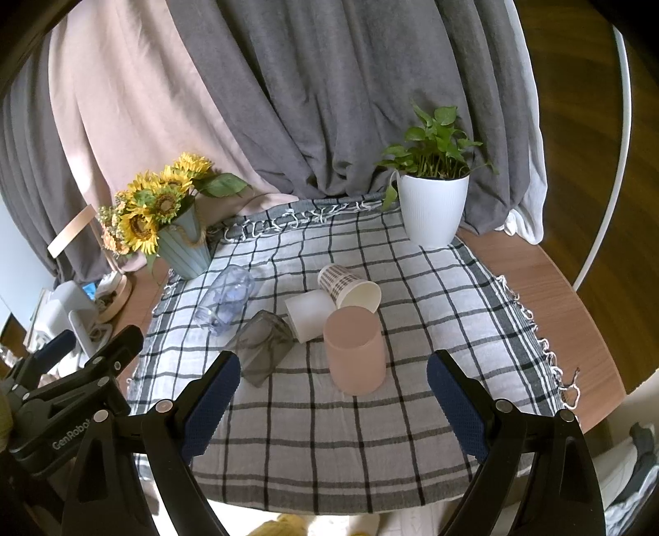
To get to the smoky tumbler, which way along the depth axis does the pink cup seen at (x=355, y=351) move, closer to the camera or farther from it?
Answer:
Farther.
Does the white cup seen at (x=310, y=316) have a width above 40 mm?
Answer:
Yes.
